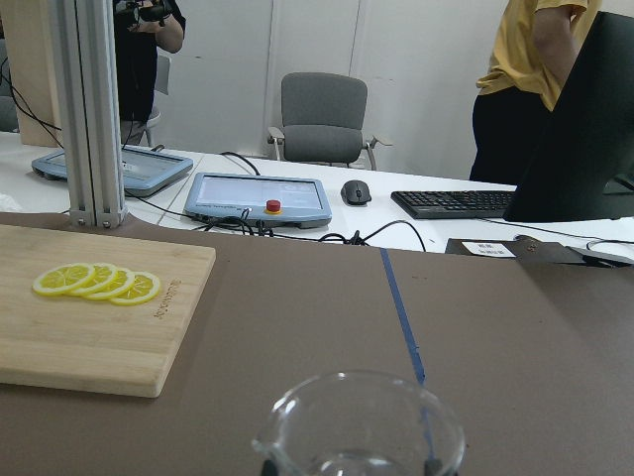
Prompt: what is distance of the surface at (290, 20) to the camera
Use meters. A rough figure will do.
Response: 2.26 meters

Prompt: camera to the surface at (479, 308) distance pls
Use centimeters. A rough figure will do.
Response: 57 centimeters

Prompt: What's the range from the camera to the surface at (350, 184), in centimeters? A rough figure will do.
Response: 111 centimeters

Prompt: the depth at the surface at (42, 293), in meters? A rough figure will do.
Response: 0.45 meters

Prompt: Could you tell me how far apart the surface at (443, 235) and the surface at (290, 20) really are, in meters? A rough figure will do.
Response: 1.70 meters

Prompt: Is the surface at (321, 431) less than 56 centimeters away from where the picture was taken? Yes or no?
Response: yes

